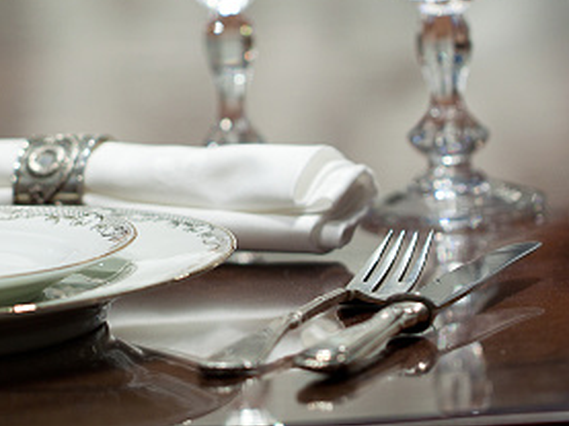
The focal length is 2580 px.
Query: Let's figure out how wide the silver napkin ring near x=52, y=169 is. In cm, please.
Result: 3 centimetres.
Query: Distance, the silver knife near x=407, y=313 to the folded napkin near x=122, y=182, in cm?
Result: 22 centimetres.
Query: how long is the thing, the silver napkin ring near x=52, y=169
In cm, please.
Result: 5 centimetres.
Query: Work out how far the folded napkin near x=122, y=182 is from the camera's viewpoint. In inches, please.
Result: 43 inches.
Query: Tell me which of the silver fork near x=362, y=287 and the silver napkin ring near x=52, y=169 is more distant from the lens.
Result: The silver napkin ring.
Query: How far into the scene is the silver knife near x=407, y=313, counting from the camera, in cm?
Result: 89 centimetres.
